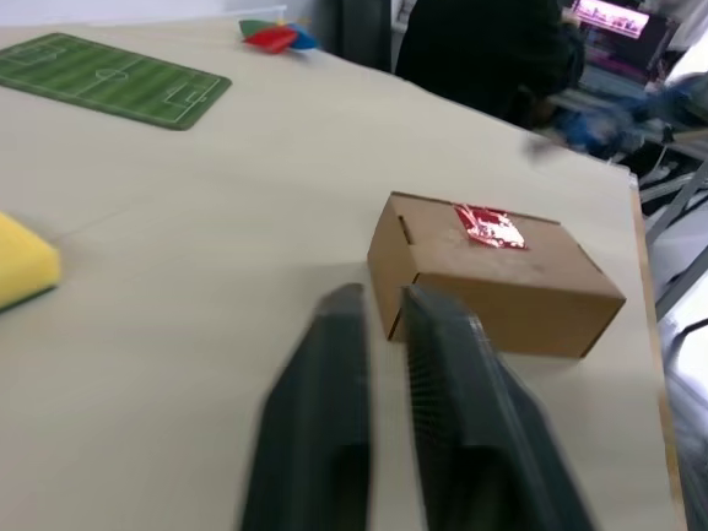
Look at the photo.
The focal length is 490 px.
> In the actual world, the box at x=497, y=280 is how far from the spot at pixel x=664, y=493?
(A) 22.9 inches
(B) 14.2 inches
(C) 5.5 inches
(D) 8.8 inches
C
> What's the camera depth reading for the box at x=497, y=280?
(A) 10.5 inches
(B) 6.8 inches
A
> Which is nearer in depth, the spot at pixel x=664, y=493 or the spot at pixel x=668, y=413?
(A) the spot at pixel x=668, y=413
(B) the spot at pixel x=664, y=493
B
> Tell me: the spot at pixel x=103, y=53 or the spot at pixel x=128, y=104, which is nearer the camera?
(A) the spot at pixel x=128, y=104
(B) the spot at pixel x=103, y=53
A
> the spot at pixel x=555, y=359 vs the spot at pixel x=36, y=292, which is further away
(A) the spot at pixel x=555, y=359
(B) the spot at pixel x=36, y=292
A
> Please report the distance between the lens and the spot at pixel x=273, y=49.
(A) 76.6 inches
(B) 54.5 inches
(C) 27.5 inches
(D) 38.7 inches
C
